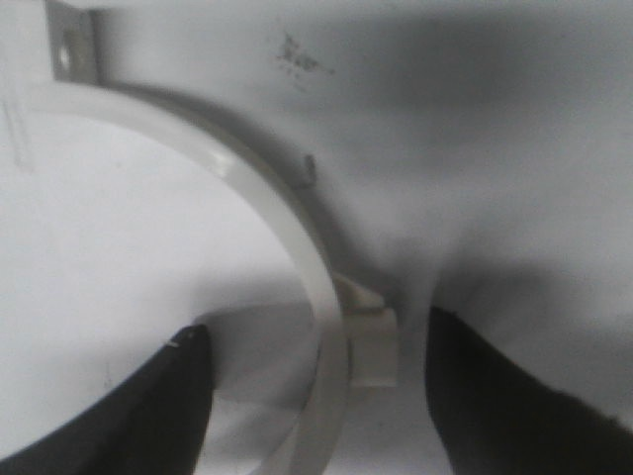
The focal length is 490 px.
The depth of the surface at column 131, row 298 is 0.127 m.
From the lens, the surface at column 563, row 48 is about 0.117 m away.
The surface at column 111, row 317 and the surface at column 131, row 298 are 0.008 m apart.
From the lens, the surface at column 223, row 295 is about 0.128 m away.
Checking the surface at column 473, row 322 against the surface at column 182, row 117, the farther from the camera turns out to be the surface at column 473, row 322.
